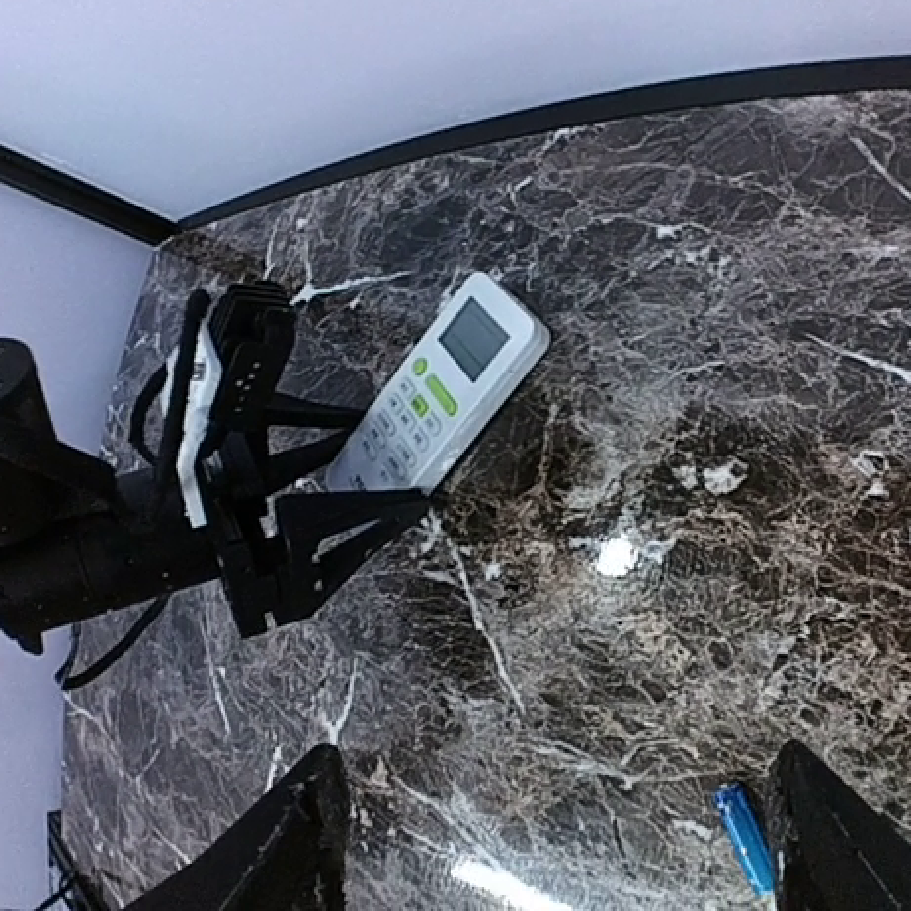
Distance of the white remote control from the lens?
308 millimetres
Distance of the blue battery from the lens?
206 millimetres
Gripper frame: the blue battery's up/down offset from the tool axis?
114 millimetres down
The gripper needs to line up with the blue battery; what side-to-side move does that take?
61 millimetres right
